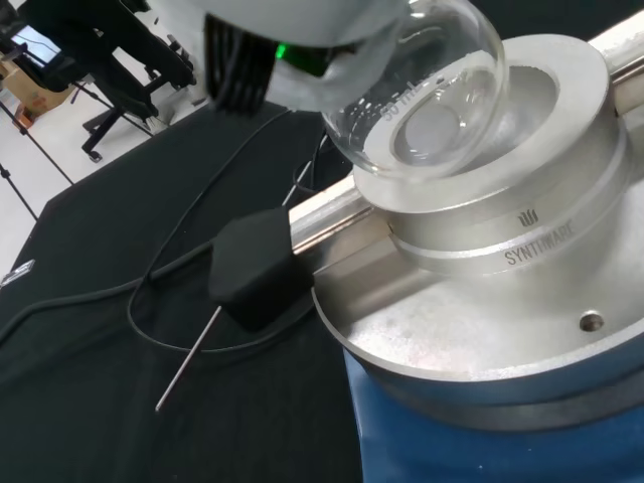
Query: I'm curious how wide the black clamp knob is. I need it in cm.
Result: 3.1
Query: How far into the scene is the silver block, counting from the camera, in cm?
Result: 16.3
